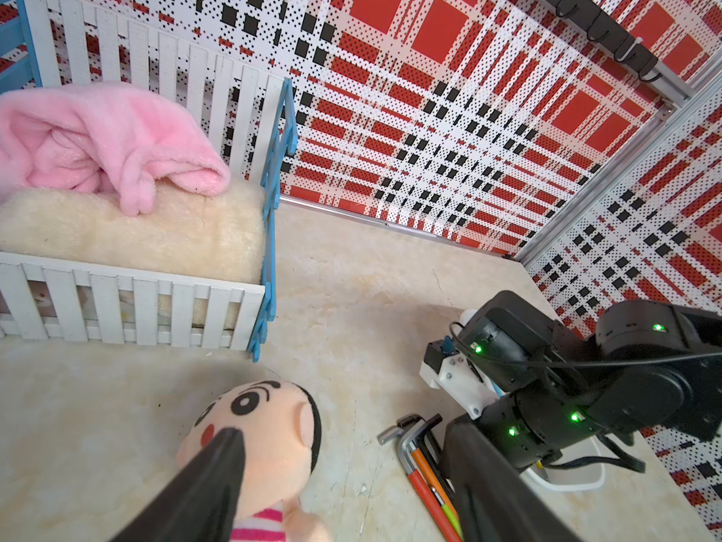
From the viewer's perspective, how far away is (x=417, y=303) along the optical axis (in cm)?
57.4

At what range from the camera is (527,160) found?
727 mm

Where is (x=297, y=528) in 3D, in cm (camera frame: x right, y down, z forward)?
(-4.3, 16.2, 20.7)

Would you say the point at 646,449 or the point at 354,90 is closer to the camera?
the point at 354,90

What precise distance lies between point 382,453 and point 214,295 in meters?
0.252

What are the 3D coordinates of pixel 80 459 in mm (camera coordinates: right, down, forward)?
(-228, 143, 239)

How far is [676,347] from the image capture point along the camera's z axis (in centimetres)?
19.8

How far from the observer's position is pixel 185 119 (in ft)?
0.980

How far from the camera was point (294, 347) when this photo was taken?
0.398 metres

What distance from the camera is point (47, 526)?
0.690 feet

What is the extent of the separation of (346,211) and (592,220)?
2.058ft

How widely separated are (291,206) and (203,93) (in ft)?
0.780

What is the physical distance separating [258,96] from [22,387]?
1.242ft

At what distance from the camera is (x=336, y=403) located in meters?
0.376

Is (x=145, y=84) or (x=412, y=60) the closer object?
(x=145, y=84)

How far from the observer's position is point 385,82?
1.762 feet

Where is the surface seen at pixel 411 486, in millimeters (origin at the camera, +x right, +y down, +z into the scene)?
(56, 227, 355)

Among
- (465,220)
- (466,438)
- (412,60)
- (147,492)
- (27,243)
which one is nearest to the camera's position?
(466,438)

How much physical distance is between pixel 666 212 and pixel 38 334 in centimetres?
105.5

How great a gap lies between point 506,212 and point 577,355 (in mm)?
642

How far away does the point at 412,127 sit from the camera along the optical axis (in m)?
0.610

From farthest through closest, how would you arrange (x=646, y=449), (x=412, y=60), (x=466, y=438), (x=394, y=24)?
(x=646, y=449)
(x=412, y=60)
(x=394, y=24)
(x=466, y=438)

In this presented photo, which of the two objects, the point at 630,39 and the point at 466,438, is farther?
the point at 630,39
